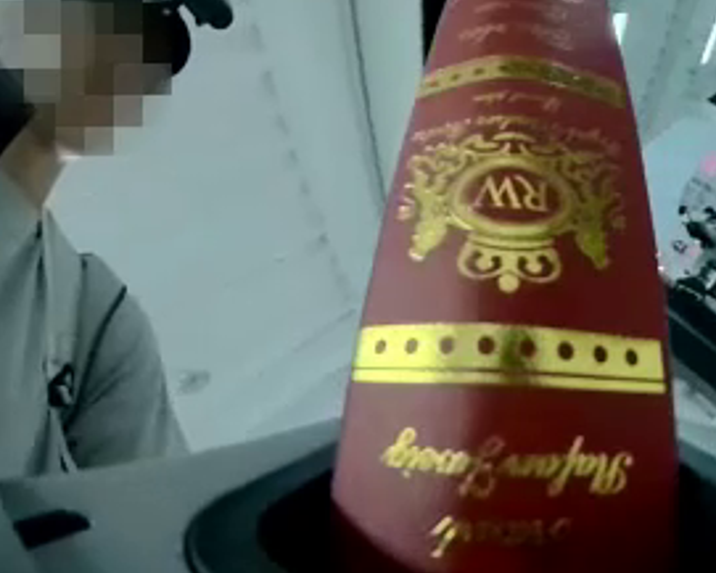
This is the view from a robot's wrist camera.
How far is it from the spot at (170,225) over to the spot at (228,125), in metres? 0.605 metres
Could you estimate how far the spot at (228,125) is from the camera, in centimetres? 192.6 centimetres
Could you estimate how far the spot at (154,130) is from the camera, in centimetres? 176.2 centimetres
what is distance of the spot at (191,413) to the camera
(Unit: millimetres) 3294 millimetres
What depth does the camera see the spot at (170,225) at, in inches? 84.3 inches
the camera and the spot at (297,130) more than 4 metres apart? Nope
